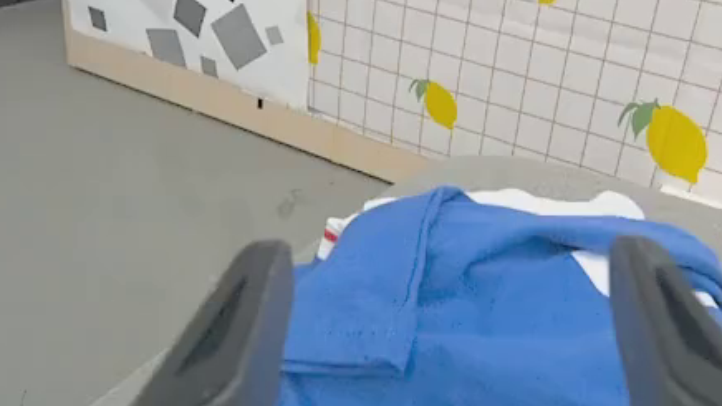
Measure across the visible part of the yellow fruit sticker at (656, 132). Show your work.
Real size ≈ 10.8 cm
Endpoints: (623, 112), (704, 161)
Apparent size = √((704 - 623)² + (161 - 112)²) = 95 px
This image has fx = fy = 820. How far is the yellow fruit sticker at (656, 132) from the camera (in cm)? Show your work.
Distance from the camera = focal length × real size / apparent size = 820 × 10.8 / 95 = 93.2 cm
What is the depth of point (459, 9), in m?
1.017
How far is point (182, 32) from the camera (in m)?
1.251
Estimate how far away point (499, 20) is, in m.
0.997
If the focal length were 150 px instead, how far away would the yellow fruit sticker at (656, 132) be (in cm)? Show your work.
Distance from the camera = focal length × real size / apparent size = 150 × 10.8 / 95 = 17.1 cm
